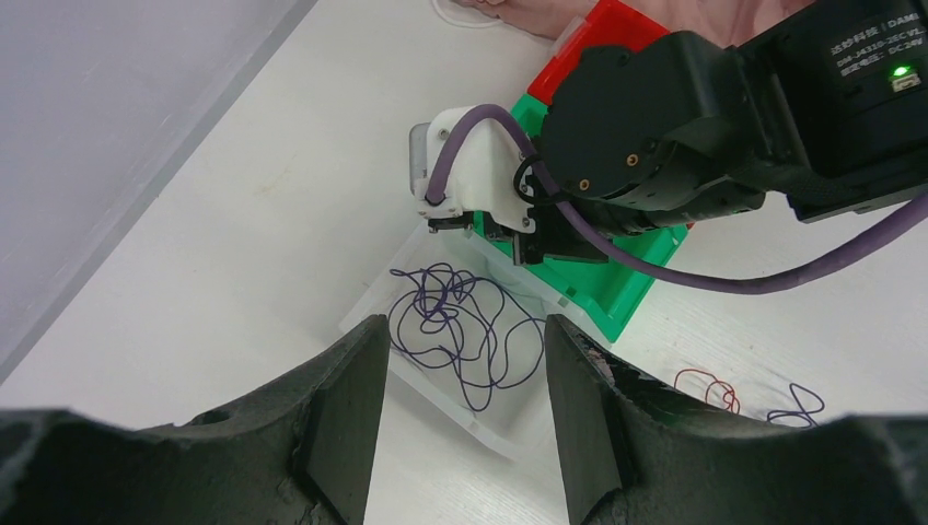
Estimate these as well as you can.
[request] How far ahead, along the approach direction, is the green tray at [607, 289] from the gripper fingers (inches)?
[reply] 6.5in
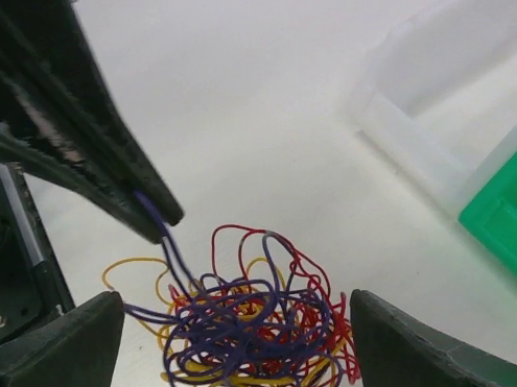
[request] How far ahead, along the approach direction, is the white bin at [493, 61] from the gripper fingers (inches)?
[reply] 10.7in
